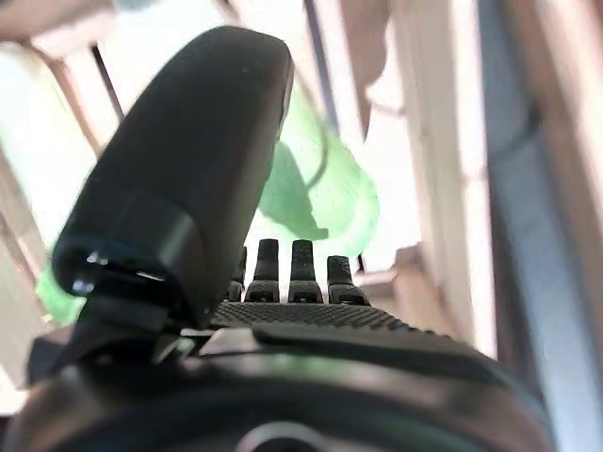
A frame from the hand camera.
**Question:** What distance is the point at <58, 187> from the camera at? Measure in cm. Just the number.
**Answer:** 31.0

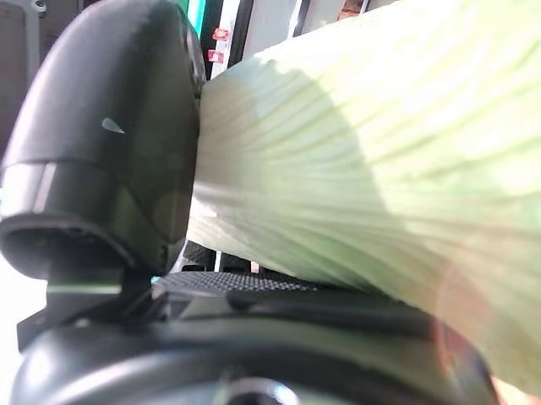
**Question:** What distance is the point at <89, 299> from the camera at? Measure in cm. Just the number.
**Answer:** 5.3

